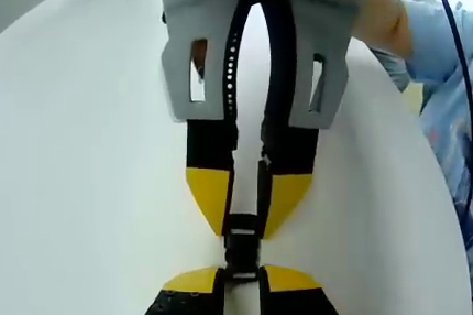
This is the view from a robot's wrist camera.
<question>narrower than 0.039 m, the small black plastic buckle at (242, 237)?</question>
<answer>yes</answer>
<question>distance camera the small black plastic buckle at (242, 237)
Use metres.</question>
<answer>Looks like 0.131 m.</answer>
